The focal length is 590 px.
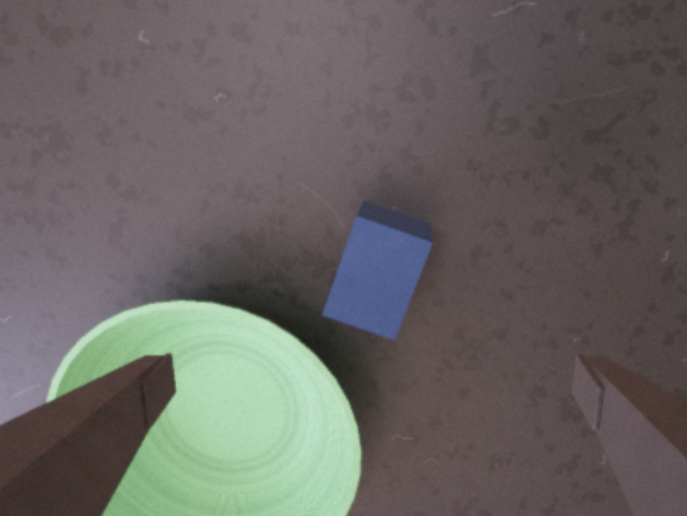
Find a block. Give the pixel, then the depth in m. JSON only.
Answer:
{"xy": [379, 270], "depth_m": 0.239}

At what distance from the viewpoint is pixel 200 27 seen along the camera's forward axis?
0.254 metres

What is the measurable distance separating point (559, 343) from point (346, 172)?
5.11 inches

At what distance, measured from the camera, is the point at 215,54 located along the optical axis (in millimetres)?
256

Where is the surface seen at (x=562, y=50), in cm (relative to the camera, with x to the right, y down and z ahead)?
(9.1, -8.6, 23.9)

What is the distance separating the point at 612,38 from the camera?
0.235 m

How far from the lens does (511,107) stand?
0.248m

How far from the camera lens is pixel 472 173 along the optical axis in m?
0.257

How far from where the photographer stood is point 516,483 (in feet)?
0.981

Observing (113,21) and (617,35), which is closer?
(617,35)

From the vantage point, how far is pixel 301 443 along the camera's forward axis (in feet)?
0.979

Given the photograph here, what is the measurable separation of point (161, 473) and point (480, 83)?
0.246 metres

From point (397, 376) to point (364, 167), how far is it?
0.104m

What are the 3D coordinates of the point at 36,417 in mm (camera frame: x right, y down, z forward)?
(-52, 27, 104)

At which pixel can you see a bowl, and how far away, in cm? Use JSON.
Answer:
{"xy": [224, 443], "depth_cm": 30.7}

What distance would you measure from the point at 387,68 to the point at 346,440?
0.542 ft

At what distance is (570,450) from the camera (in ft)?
0.952

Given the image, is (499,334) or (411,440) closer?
(499,334)
